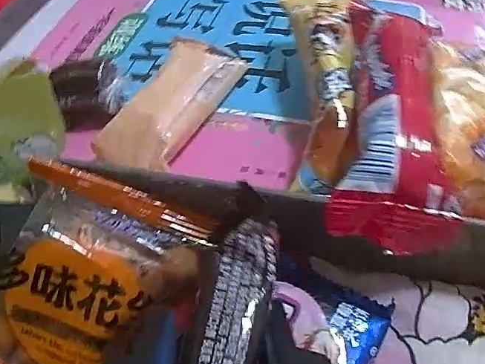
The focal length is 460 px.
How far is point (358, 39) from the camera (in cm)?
16.6
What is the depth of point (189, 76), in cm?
18.6
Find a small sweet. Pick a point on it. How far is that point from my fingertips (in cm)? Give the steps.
Where the fingertips would meet: pixel (222, 325), depth ≈ 12.9 cm
Small sweet: pixel (168, 111), depth ≈ 17.5 cm
Forward = object depth - fingertip depth = 17.5 - 12.9 = 4.6 cm
Right of the fingertips ≈ -2.1 cm
Down from the fingertips ≈ -7.1 cm
Total distance = √(forward² + right² + down²) = √(4.6² + (-2.1)² + (-7.1)²) = 8.7 cm
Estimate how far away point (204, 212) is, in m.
0.14
